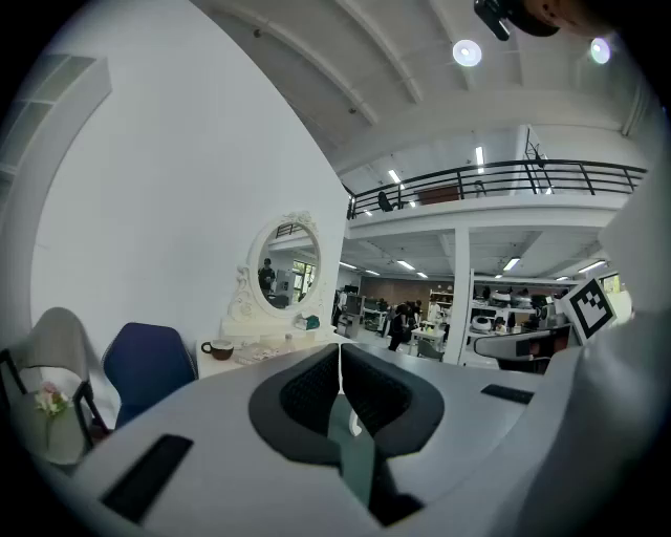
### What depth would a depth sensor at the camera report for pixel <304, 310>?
From the viewpoint of this photo, pixel <304, 310> is 1.053 m away.

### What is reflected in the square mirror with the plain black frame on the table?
The mirror on the table is actually oval with an ornate white frame, and it reflects a person and a bright window.

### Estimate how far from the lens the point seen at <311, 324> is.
The point seen at <311, 324> appears at a camera distance of 0.964 m.

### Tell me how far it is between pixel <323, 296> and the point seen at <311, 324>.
As the crow flies, pixel <323, 296> to the point seen at <311, 324> is 0.264 m.

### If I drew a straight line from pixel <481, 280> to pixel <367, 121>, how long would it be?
The direct distance between pixel <481, 280> and pixel <367, 121> works out to 4.649 m.

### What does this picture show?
A fisheye view from a gripper shows a white vanity table with an ornate mirror against a white wall, chairs to the left, and a large open workspace with a railed upper level in the background.

